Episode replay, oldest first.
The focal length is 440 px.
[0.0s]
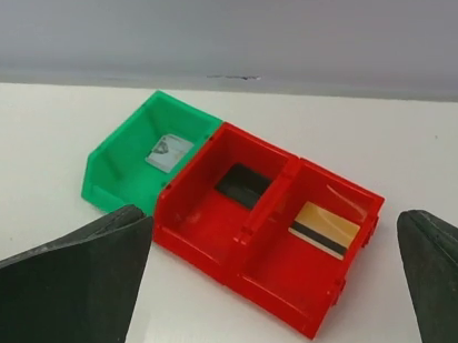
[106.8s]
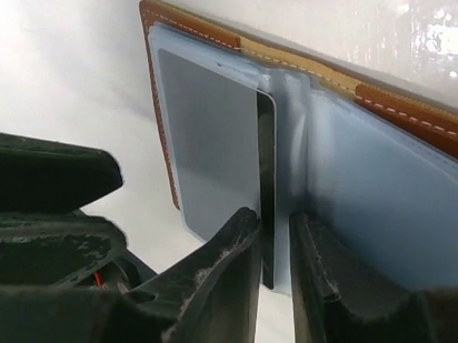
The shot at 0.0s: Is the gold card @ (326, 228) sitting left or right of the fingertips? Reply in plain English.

For alignment with the gold card @ (326, 228), the direction of travel is right.

